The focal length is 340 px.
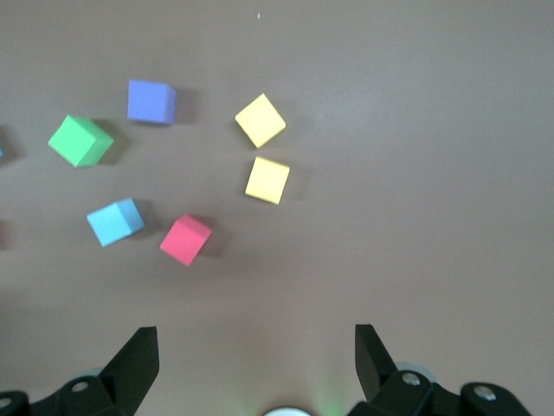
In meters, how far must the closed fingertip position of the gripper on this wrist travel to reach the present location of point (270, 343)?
0.561

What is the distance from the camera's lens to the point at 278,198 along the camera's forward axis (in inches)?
22.50

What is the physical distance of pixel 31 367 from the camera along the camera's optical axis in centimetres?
69.3

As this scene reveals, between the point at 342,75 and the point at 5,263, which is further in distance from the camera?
the point at 5,263

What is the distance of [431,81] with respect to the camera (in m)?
0.593

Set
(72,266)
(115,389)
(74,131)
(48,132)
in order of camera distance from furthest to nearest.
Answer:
(72,266)
(48,132)
(74,131)
(115,389)

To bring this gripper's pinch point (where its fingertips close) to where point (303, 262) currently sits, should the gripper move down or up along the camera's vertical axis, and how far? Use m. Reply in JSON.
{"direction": "down", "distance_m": 0.043}

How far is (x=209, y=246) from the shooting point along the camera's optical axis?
0.649m

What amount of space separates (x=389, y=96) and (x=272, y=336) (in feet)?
1.684

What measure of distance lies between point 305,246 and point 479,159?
1.180 ft

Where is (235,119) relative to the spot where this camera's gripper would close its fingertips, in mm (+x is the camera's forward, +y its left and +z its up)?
(389, 60, 209)

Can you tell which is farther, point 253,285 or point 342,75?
point 253,285

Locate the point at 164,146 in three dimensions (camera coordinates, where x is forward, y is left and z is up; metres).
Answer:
(0.618, 0.213, 0.117)

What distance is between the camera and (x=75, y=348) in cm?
68.5

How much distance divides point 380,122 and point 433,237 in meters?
0.243

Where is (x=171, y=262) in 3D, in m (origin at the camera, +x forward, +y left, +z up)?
(0.655, 0.210, -0.103)

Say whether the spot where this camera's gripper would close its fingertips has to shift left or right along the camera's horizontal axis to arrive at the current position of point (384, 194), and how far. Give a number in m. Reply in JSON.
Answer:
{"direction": "right", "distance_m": 0.209}

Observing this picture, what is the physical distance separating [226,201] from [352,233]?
248mm

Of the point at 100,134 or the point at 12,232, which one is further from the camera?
the point at 12,232

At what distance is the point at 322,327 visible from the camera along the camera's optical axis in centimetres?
67.5

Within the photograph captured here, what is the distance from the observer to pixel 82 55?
1.941 ft

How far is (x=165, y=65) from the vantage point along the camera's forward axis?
59.4 centimetres

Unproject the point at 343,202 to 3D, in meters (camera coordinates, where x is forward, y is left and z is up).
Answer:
(0.632, -0.121, 0.013)

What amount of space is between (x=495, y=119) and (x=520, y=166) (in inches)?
4.03

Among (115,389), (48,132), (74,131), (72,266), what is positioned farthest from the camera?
(72,266)

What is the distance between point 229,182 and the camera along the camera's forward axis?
628mm

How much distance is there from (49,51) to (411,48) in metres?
0.642
